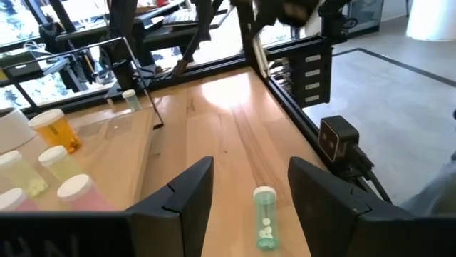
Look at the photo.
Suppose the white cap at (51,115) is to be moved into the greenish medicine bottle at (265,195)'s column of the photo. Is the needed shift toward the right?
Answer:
yes
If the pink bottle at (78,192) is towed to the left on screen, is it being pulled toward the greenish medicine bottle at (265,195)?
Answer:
no
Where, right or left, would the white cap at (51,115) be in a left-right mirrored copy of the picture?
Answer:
right
